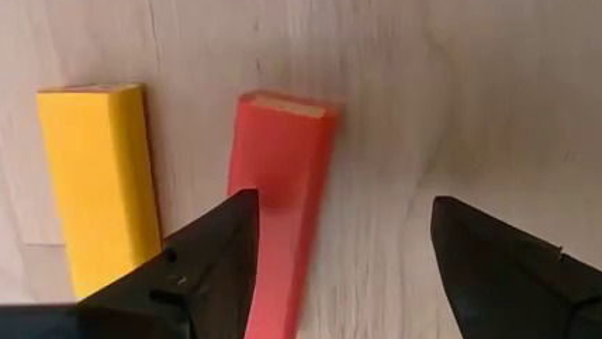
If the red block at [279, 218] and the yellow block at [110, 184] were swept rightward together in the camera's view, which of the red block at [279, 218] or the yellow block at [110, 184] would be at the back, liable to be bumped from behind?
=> The yellow block.
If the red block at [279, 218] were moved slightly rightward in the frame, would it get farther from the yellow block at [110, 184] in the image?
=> Yes.
